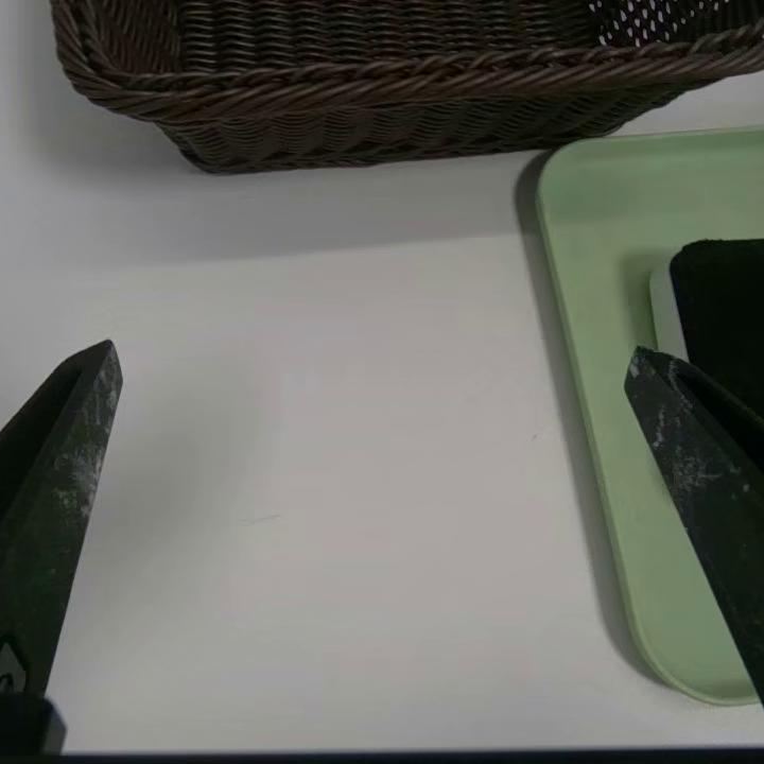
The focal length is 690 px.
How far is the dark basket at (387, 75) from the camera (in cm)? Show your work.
True size ≈ 25.3 cm
Edge pixels: (73, 87), (701, 87)
Size in the image = 701 - 73 = 628 px
Depth = focal length × true size / size in the image = 690 × 25.3 / 628 = 27.8 cm
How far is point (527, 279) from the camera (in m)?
0.34
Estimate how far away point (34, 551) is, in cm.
8.3
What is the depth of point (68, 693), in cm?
28.0
